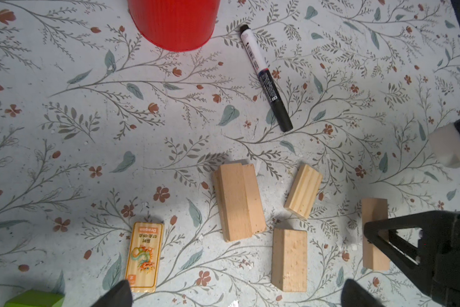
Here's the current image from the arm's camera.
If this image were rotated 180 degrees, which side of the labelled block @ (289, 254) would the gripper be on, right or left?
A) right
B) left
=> A) right
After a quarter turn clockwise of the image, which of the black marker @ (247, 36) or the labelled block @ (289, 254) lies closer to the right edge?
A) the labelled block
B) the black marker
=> B) the black marker
